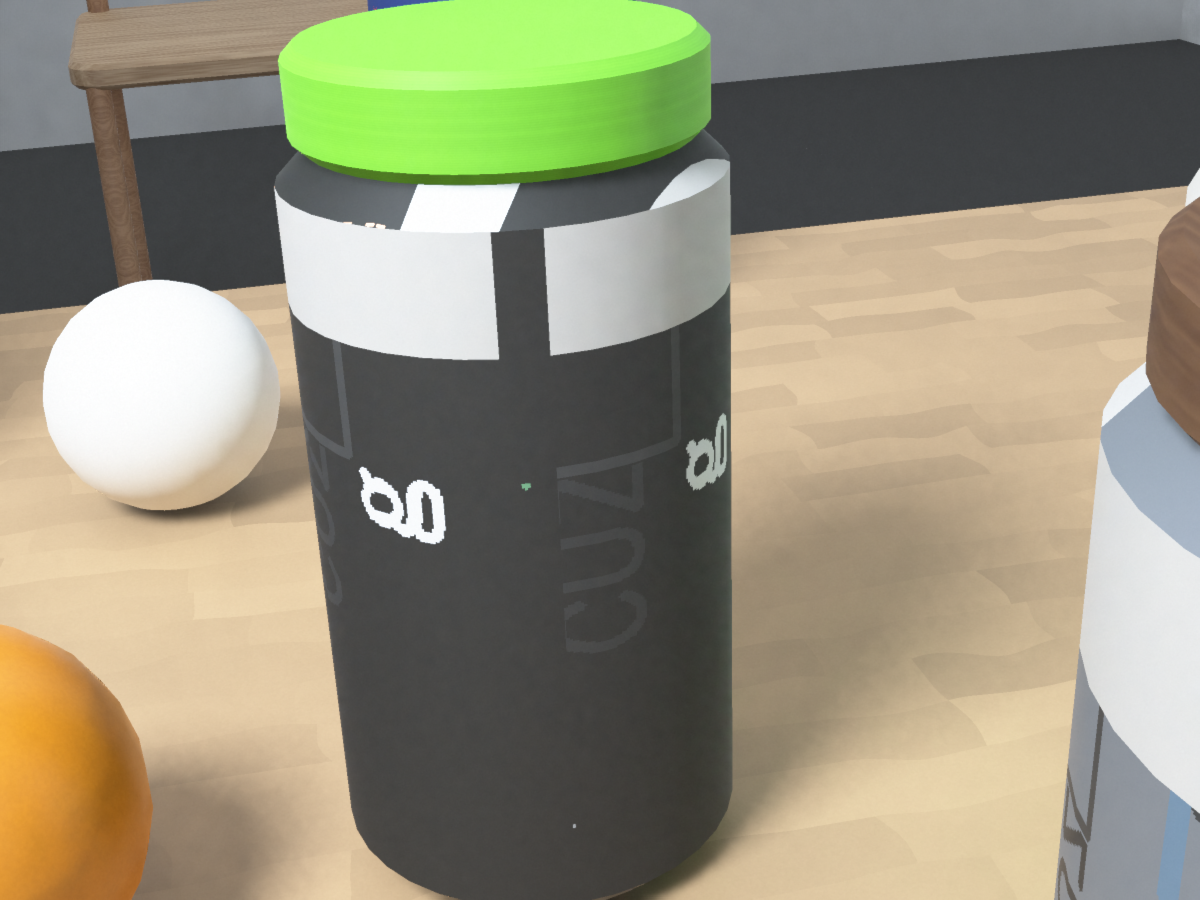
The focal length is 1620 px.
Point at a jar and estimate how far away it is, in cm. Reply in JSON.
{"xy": [518, 432], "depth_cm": 22.3}
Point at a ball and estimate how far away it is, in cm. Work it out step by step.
Location: (161, 395)
Edges: (43, 395), (280, 395)
Size in pixels = 280 - 43 = 237 px
Real size ≈ 5.5 cm
Distance = focal length × real size / size in pixels = 1620 × 5.5 / 237 = 37.6 cm
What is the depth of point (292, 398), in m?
0.47
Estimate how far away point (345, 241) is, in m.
0.22
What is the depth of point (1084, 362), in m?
0.47
